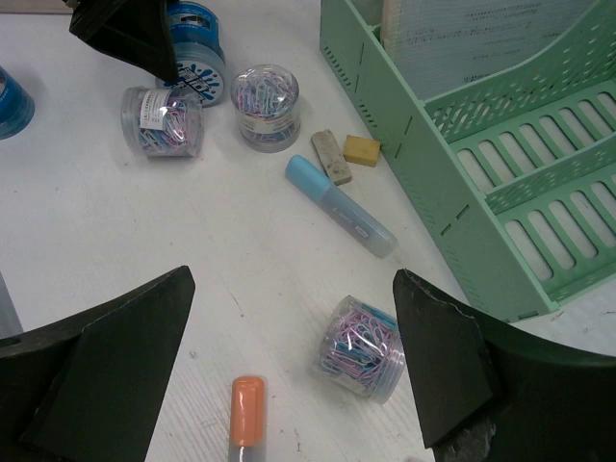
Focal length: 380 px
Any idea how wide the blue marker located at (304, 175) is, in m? Maybe 0.022 meters.
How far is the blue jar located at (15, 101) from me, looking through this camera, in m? 0.354 meters, roughly.
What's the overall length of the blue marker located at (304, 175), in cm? Estimated 11.8 centimeters.
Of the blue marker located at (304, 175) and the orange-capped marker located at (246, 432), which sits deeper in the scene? The blue marker is farther.
